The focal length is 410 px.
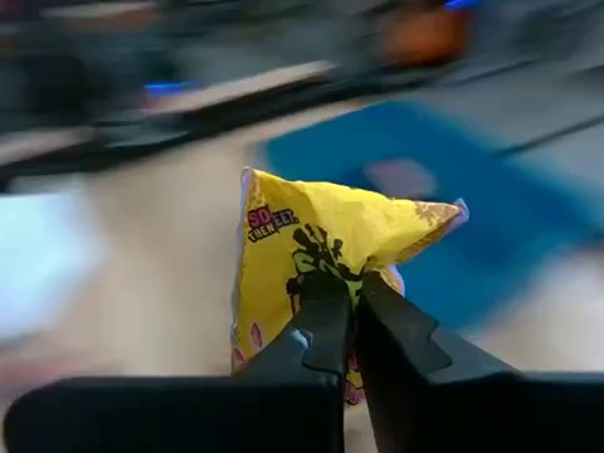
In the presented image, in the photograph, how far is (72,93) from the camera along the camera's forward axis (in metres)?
0.518

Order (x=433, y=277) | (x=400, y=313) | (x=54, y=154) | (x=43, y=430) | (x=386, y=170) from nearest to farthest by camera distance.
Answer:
(x=43, y=430) < (x=400, y=313) < (x=433, y=277) < (x=386, y=170) < (x=54, y=154)

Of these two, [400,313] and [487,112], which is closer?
[400,313]

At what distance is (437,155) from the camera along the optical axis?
16.40 inches

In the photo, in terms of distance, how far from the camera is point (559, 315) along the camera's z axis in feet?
1.036

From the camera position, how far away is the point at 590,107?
6.932 ft

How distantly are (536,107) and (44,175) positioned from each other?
2341 mm

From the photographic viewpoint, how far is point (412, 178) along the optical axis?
0.424 metres

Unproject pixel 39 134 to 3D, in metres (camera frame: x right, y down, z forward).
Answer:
(-0.321, -0.113, 0.514)

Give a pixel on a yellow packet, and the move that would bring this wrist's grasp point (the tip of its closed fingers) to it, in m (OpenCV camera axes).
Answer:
[327,253], offset (-0.009, -0.011, -0.009)

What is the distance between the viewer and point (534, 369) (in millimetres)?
282

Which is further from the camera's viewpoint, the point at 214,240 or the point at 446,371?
the point at 214,240

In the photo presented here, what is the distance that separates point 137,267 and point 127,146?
21.5 centimetres

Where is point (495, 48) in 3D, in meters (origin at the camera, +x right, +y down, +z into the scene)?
(1.277, -1.177, 2.641)

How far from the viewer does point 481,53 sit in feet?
8.594

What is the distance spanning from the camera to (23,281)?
0.370 m

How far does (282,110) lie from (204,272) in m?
0.329

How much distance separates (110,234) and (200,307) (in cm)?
14.8
